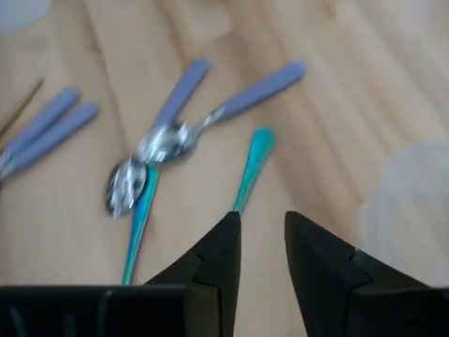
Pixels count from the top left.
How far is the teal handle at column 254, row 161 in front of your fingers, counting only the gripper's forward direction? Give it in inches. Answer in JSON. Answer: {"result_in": 5.7}
